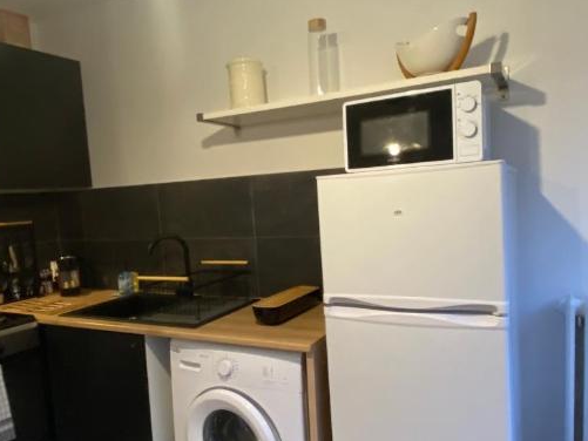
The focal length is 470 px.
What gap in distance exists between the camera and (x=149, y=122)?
8.44 feet

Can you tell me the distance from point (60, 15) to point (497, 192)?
2.74m

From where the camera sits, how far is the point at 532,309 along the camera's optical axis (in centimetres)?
178

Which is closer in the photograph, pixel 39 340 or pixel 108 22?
pixel 39 340

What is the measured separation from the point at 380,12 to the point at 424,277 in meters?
1.23

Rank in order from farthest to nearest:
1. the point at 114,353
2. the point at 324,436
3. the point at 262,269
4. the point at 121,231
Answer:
the point at 121,231 > the point at 262,269 > the point at 114,353 > the point at 324,436

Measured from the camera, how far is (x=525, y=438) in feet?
5.93

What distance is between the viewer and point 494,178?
4.01 feet

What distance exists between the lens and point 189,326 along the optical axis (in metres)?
1.78

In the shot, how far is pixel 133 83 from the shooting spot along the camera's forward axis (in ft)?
8.57

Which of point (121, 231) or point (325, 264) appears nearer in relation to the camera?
point (325, 264)

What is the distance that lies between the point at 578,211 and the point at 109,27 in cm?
251

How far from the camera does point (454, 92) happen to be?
1.35 metres

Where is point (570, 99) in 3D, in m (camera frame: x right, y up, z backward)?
(0.98, 0.43, -1.69)

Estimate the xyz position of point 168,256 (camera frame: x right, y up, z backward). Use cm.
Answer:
(-69, -21, -255)

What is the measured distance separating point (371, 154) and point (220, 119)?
2.96 ft

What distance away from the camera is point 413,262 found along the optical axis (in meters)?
1.32

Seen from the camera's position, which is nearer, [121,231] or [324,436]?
[324,436]

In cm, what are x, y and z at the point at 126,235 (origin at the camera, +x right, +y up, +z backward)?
(-97, -9, -267)

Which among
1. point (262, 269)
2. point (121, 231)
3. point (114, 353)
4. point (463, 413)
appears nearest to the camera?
point (463, 413)

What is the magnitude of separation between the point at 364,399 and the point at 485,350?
0.39m

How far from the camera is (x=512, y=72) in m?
1.77

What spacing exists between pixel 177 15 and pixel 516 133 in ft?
5.76
